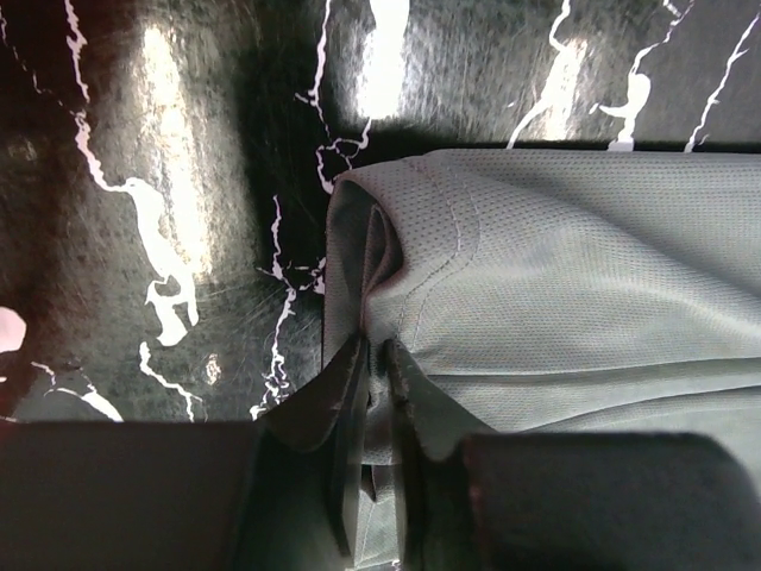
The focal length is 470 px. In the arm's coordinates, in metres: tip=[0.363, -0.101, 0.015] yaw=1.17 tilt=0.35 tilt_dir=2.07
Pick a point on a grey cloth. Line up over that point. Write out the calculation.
Grey cloth: at (568, 290)
Where the gripper would land: (376, 349)
Offset right in the image ~ 0.061 m
Offset up in the image ~ 0.017 m
Image right, in the arm's axes = (cos(yaw), sin(yaw)) = (cos(1.17), sin(1.17)) = (0.390, 0.921)
Image up, in the arm's axes = (-sin(yaw), cos(yaw)) = (-0.921, 0.390)
Move = offset right * image right + offset up * image up = 0.061 * (0.390, 0.921) + 0.017 * (-0.921, 0.390) = (0.008, 0.063) m
Target = tip + move = (0.363, -0.101) + (0.008, 0.063) = (0.371, -0.038) m
Length of the move = sqrt(0.008**2 + 0.063**2) = 0.064 m
Lined up before moving (within 0.02 m)? 0.064 >= 0.02, so no
